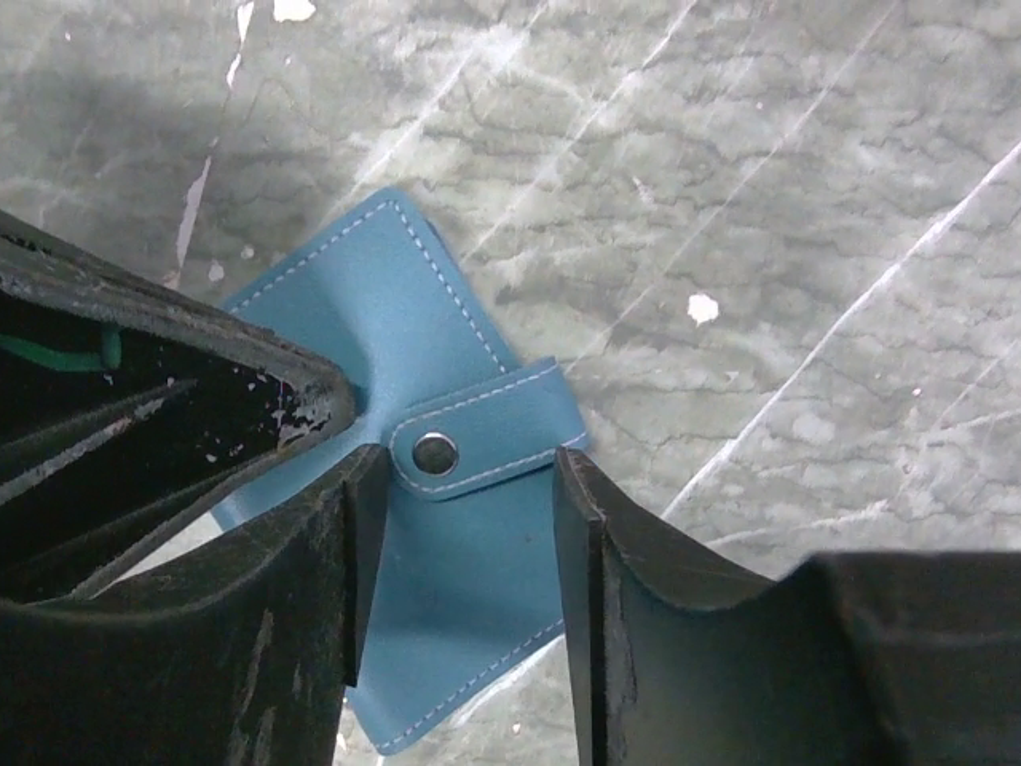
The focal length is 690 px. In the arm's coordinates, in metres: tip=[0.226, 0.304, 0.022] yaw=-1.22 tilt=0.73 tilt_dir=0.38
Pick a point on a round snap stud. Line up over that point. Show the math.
Round snap stud: at (434, 450)
Spot straight below the gripper: (469, 465)
Gap right in the picture ≈ -0.008 m
Gap up in the picture ≈ 0.003 m
Picture right, in the arm's axes = (cos(yaw), sin(yaw)) = (cos(-1.22), sin(-1.22)) = (0.344, -0.939)
Picture up, in the arm's axes = (-sin(yaw), cos(yaw)) = (0.939, 0.344)
Move = gap right · picture right + gap up · picture up = -0.008 · (0.344, -0.939) + 0.003 · (0.939, 0.344) = (0.000, 0.009) m
Target = tip + move = (0.226, 0.304) + (0.000, 0.009) = (0.226, 0.313) m
Length of the move = √(0.000² + 0.009²) = 0.009 m
Already lined up (within 0.02 m)? 0.009 < 0.02, so yes
